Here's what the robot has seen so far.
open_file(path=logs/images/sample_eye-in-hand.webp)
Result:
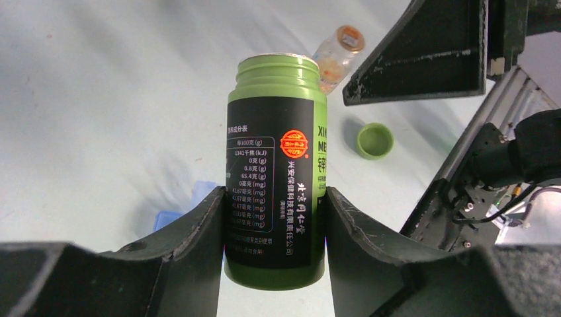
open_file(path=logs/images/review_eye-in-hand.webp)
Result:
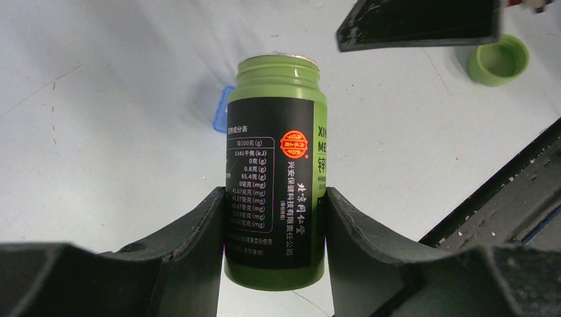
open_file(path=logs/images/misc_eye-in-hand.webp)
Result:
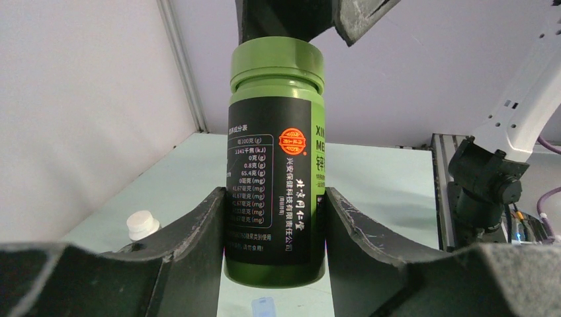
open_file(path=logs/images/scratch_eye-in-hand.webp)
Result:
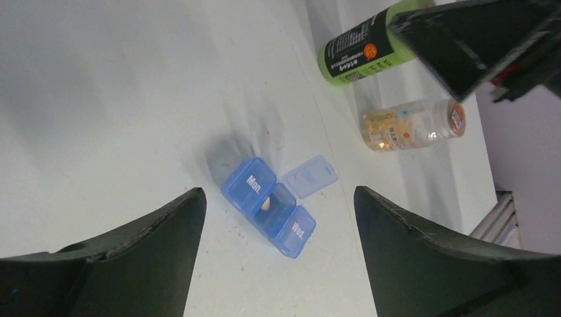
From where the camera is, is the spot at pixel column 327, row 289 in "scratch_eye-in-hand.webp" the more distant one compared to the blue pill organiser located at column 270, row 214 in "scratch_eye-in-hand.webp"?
yes
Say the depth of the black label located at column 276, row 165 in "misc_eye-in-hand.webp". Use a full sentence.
Measured from the camera, the black label located at column 276, row 165 in "misc_eye-in-hand.webp" is 123 mm away.
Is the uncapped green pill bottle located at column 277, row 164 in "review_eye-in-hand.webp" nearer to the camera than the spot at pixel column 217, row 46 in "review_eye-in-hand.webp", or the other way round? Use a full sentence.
When the spot at pixel column 217, row 46 in "review_eye-in-hand.webp" and the uncapped green pill bottle located at column 277, row 164 in "review_eye-in-hand.webp" are compared by distance to the camera, the closer is the uncapped green pill bottle located at column 277, row 164 in "review_eye-in-hand.webp".
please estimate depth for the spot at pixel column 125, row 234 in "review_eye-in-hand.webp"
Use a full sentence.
The depth of the spot at pixel column 125, row 234 in "review_eye-in-hand.webp" is 237 mm.
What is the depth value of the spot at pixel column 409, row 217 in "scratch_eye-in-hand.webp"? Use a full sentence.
Looking through the camera, the spot at pixel column 409, row 217 in "scratch_eye-in-hand.webp" is about 103 mm away.
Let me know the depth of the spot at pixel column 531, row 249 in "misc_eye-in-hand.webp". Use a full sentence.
The spot at pixel column 531, row 249 in "misc_eye-in-hand.webp" has a depth from the camera of 36 mm.
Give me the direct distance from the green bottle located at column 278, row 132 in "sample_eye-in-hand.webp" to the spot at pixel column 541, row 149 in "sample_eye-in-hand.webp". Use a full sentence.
The 3D distance between the green bottle located at column 278, row 132 in "sample_eye-in-hand.webp" and the spot at pixel column 541, row 149 in "sample_eye-in-hand.webp" comes to 391 mm.
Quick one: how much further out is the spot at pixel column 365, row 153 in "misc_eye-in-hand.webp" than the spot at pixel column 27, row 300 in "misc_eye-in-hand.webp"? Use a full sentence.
Seen from the camera, the spot at pixel column 365, row 153 in "misc_eye-in-hand.webp" lies further off than the spot at pixel column 27, row 300 in "misc_eye-in-hand.webp" by about 686 mm.
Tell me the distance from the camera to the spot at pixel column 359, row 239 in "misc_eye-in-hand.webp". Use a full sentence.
From the lens, the spot at pixel column 359, row 239 in "misc_eye-in-hand.webp" is about 86 mm away.
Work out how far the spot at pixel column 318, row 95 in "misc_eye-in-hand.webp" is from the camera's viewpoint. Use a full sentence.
From the look of it, the spot at pixel column 318, row 95 in "misc_eye-in-hand.webp" is 139 mm from the camera.
